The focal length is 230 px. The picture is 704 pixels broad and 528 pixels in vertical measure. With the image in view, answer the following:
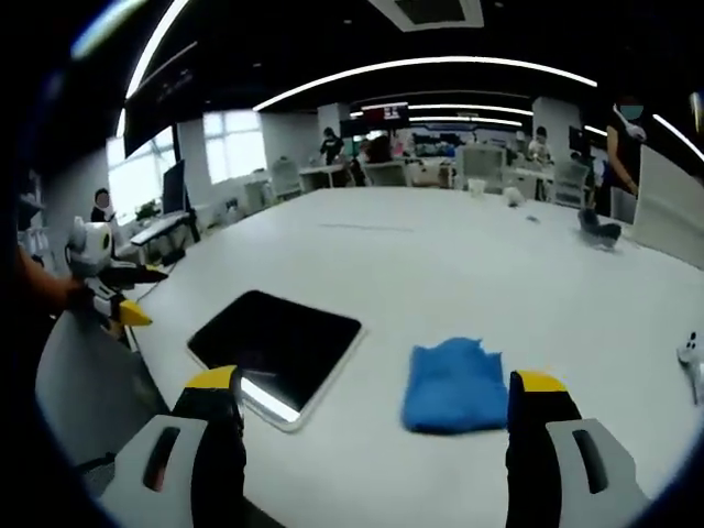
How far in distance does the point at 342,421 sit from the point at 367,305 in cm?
17.5

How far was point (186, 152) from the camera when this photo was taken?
128.82 inches

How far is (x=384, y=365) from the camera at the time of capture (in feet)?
0.752

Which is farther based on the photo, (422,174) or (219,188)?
(219,188)

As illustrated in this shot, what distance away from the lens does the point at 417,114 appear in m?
4.940

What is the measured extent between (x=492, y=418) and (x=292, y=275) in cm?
38.7

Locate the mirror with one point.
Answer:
(272, 339)

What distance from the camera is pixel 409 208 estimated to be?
76.5 centimetres

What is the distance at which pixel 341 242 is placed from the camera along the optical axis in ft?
1.783

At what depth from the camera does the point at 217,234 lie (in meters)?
0.769

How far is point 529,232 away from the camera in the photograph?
522 millimetres

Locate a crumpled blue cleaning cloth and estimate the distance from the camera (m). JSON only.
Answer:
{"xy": [453, 386], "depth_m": 0.174}

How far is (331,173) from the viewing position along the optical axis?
3934 millimetres

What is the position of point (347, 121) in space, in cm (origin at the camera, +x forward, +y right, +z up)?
(374.1, -38.3, 279.0)

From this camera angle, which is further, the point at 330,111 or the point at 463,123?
the point at 330,111

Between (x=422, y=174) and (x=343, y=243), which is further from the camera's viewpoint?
(x=422, y=174)

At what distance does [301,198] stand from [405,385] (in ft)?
3.654

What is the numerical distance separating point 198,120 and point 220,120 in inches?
22.94

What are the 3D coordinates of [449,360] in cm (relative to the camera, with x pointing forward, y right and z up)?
(20.2, 7.9, -8.8)
